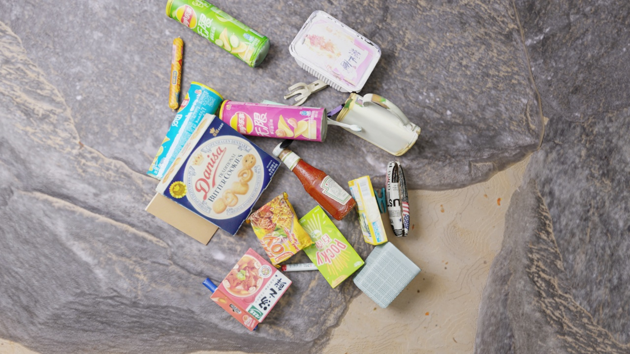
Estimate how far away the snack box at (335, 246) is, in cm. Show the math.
Edge pixels: (302, 216), (349, 276)
True size across the view ≈ 15.9 cm
Size in pixels = sqrt((349 - 302)^2 + (276 - 216)^2) = 76 px
Focal length ≈ 450 px
Depth = focal length * true size / size in pixels = 450 * 15.9 / 76 = 94.1 cm
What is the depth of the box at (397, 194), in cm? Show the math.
Edge pixels: (393, 161), (401, 236)
True size across the view ≈ 16.1 cm
Size in pixels = sqrt((401 - 393)^2 + (236 - 161)^2) = 75 px
Depth = focal length * true size / size in pixels = 450 * 16.1 / 75 = 96.6 cm
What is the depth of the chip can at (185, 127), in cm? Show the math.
Edge pixels: (209, 87), (160, 179)
True size across the view ≈ 21.4 cm
Size in pixels = sqrt((209 - 160)^2 + (179 - 87)^2) = 104 px
Depth = focal length * true size / size in pixels = 450 * 21.4 / 104 = 92.6 cm
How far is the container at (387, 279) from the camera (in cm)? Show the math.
Edge pixels: (403, 253), (366, 294)
True size across the view ≈ 11.6 cm
Size in pixels = sqrt((403 - 366)^2 + (294 - 253)^2) = 55 px
Depth = focal length * true size / size in pixels = 450 * 11.6 / 55 = 94.9 cm
